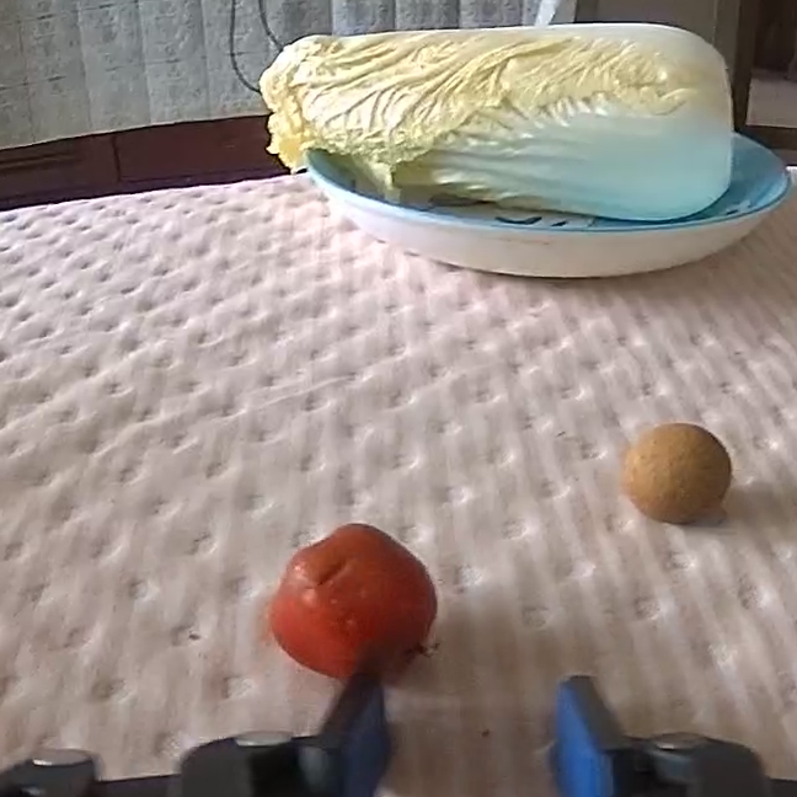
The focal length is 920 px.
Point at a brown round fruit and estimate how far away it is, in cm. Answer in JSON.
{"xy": [675, 474], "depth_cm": 21.2}
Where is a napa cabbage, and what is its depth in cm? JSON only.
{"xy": [513, 108], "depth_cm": 33.1}
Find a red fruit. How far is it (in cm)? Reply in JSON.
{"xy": [353, 600], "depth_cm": 16.5}
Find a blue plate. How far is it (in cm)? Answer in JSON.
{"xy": [562, 237], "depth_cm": 29.1}
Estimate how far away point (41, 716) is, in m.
0.168
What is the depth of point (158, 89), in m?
1.487
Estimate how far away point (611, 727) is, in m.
0.122
